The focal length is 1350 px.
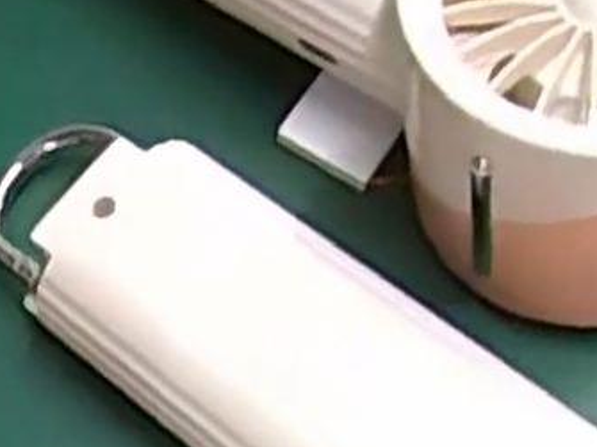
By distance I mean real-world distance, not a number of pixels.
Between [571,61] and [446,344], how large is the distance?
0.161 ft

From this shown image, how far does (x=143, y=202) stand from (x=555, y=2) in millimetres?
76

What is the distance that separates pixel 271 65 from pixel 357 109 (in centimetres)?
1.9

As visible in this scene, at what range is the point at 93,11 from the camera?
28.1cm

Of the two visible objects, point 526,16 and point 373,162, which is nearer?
point 526,16

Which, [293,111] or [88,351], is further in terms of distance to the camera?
[293,111]

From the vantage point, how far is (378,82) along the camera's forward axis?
0.24m

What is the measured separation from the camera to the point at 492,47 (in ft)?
0.69

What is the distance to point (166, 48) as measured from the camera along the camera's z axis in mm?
275

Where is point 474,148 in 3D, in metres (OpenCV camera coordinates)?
(0.027, -0.011, 0.206)

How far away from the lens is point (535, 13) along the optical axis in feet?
0.70

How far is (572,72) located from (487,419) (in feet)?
0.18

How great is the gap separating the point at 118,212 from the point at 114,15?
0.07 m

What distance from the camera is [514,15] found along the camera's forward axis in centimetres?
21.3

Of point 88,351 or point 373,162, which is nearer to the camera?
point 88,351

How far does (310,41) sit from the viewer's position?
244 mm

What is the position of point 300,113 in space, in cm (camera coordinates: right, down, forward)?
(0.0, -2.2, 26.6)

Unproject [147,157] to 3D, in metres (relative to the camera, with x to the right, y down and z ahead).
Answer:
(-0.026, -0.012, 0.235)

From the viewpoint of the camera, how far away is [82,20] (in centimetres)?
28.1

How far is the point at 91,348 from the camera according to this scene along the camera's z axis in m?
0.23
